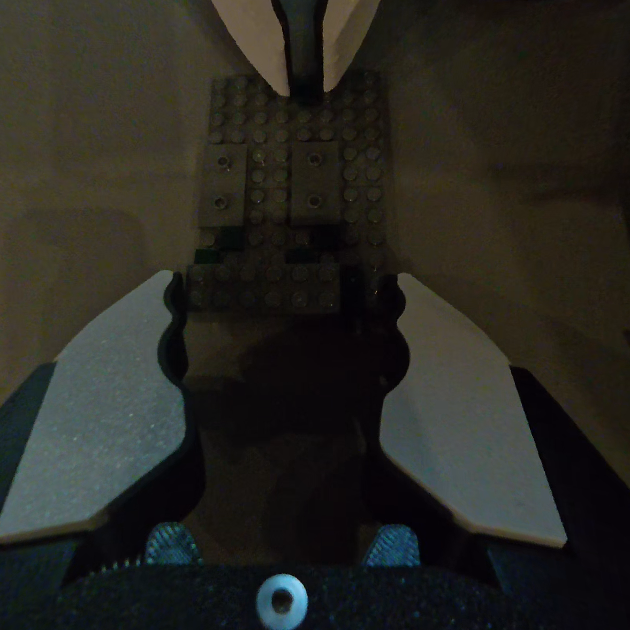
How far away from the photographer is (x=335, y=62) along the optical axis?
14.1 cm

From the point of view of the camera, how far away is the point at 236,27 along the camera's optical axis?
13.2cm

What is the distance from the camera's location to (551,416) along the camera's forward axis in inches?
3.24

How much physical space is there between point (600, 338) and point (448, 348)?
0.077 meters

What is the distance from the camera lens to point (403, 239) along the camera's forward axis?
152mm

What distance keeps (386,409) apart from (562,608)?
0.036 meters

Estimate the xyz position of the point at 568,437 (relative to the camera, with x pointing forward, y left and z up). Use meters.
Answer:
(0.078, -0.044, -0.021)

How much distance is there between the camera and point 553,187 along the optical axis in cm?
15.4

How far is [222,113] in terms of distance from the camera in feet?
0.522

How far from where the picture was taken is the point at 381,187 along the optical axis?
15.2cm

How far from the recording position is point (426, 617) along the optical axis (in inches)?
1.96

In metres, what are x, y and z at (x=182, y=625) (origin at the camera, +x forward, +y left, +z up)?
(0.047, 0.015, -0.034)

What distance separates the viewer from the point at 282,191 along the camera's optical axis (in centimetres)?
14.9

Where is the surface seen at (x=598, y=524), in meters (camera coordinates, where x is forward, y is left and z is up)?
(0.065, -0.040, -0.030)
